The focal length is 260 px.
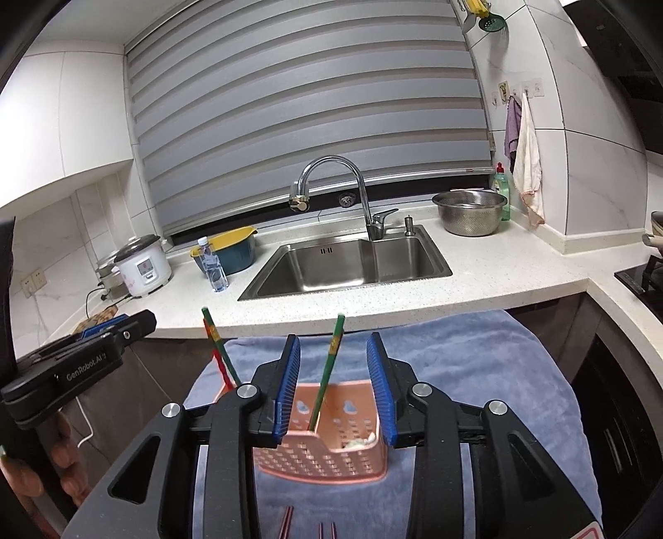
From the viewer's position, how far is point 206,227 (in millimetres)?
1187

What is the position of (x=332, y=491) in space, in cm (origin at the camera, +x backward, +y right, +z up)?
(-24.9, -0.1, -27.4)

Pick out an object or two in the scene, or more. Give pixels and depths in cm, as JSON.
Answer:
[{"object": "basket", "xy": [327, 460], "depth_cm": 22.9}, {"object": "green chopstick", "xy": [330, 365], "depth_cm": 24.1}]

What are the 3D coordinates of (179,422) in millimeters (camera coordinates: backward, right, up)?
(-60, -48, -45)

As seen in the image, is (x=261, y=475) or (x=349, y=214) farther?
(x=349, y=214)

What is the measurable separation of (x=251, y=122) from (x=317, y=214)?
0.51 metres

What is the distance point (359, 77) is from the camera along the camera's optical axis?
78.1 centimetres

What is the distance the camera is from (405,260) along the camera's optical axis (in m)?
0.92

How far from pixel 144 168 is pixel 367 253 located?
49.64 inches

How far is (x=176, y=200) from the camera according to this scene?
1.10 m

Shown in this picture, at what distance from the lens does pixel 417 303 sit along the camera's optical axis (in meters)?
0.51

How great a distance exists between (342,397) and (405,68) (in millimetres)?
1113

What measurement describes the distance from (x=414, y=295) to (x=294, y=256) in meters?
0.60

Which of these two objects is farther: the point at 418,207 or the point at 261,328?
the point at 418,207

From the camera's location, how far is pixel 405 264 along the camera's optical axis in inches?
36.43

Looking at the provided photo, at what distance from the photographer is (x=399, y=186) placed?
1.00 meters

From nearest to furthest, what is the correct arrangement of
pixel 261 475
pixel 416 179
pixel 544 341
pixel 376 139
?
1. pixel 261 475
2. pixel 544 341
3. pixel 376 139
4. pixel 416 179

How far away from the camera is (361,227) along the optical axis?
101.5 centimetres
